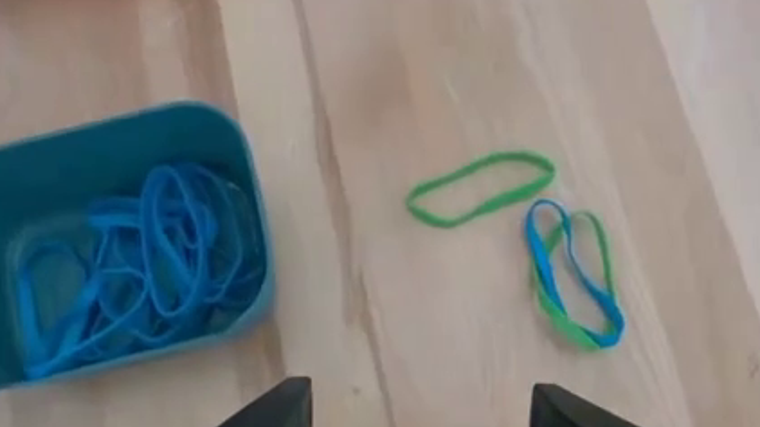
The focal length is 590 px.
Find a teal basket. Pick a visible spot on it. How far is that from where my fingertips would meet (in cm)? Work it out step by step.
Where the fingertips would meet: pixel (426, 402), depth ≈ 10.9 cm
Teal basket: pixel (6, 197), depth ≈ 27.8 cm
Ahead = object depth - fingertip depth = 27.8 - 10.9 = 16.9 cm
Right of the fingertips ≈ -18.5 cm
Down from the fingertips ≈ -6.9 cm
Distance = sqrt(ahead^2 + right^2 + down^2) = sqrt(16.9^2 + (-18.5)^2 + (-6.9)^2) = 26.0 cm
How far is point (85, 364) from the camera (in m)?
0.279
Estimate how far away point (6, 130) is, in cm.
32.0
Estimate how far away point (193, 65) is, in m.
0.324
